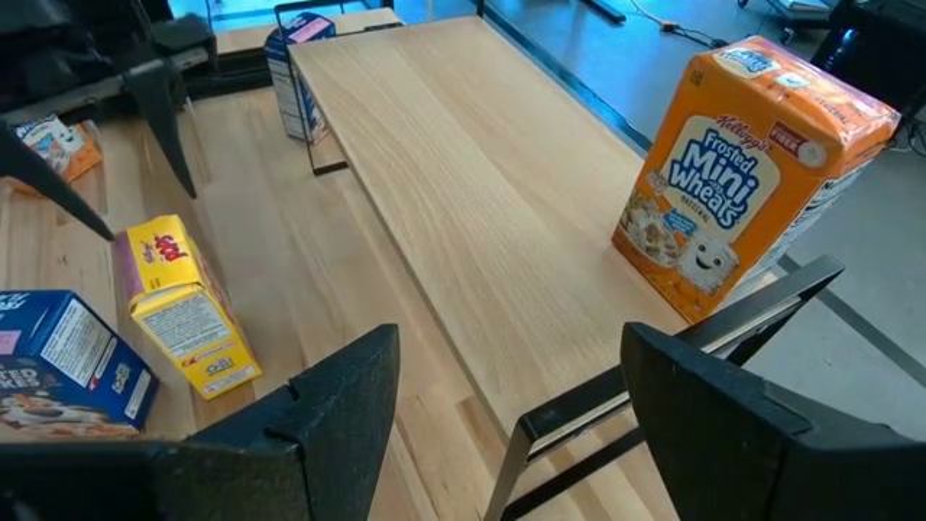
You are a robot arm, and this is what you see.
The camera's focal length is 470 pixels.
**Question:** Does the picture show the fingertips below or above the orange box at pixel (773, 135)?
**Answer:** Below.

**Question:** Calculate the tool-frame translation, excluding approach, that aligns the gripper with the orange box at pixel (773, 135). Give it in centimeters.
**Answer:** Right: 10.8 centimeters, then up: 3.8 centimeters.

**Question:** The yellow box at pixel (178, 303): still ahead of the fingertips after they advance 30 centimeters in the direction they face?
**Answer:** Nope.

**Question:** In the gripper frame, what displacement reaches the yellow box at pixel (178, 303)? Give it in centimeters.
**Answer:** Left: 18.4 centimeters, then down: 6.4 centimeters, then forward: 15.2 centimeters.

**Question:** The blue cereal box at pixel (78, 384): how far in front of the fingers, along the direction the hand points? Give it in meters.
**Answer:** 0.136 meters.

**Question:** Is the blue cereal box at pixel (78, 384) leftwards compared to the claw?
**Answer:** Yep.

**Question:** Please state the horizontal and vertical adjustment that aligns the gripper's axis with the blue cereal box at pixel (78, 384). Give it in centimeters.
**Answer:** Left: 24.4 centimeters, then down: 11.0 centimeters.

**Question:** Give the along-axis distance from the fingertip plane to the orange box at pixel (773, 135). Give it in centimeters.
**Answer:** 9.3 centimeters.

